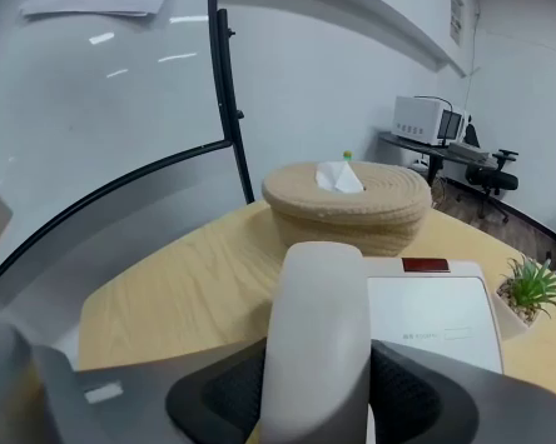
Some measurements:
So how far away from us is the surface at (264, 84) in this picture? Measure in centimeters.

74.8 cm

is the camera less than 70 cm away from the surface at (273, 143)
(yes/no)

no

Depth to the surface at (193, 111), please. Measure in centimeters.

41.2 cm

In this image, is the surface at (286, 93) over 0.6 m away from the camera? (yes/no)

yes

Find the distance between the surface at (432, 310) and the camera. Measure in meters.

0.094 m

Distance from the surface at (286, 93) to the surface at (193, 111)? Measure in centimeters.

55.6 cm

